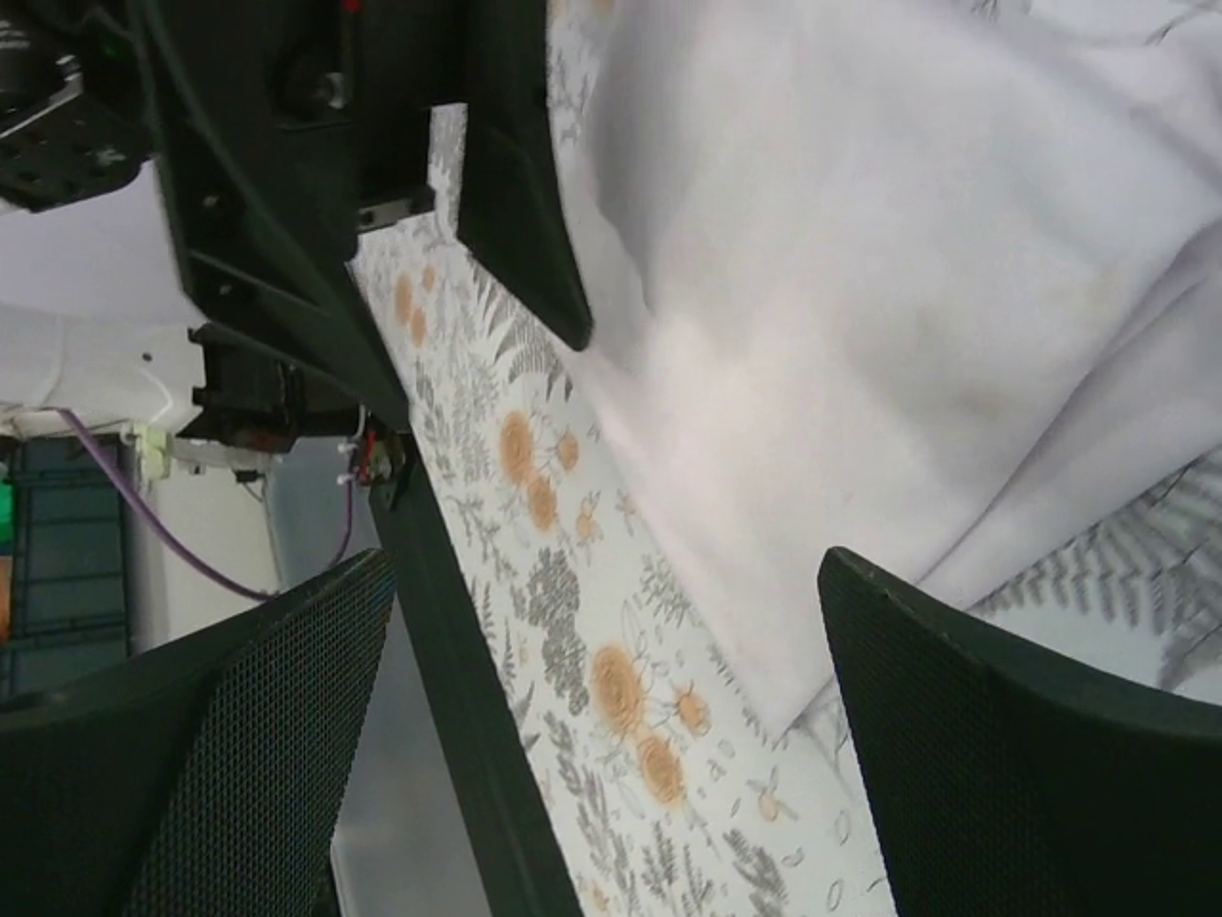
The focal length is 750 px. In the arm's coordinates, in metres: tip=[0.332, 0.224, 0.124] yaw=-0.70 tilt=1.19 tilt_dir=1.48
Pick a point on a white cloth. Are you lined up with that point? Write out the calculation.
White cloth: pixel (898, 243)
Going straight down, the gripper lands at: (923, 532)
Offset right in the picture ≈ 0.002 m
Offset up in the picture ≈ 0.078 m
Picture right, in the arm's axes = (cos(yaw), sin(yaw)) = (cos(-0.70), sin(-0.70)) = (0.765, -0.644)
Picture up, in the arm's axes = (-sin(yaw), cos(yaw)) = (0.644, 0.765)
Move = offset right · picture right + offset up · picture up = 0.002 · (0.765, -0.644) + 0.078 · (0.644, 0.765) = (0.052, 0.058) m
New position = tip + move = (0.332, 0.224) + (0.052, 0.058) = (0.384, 0.282) m
Distance to move = √(0.052² + 0.058²) = 0.078 m
Lined up (within 0.02 m)? 0.078 ≥ 0.02, so no
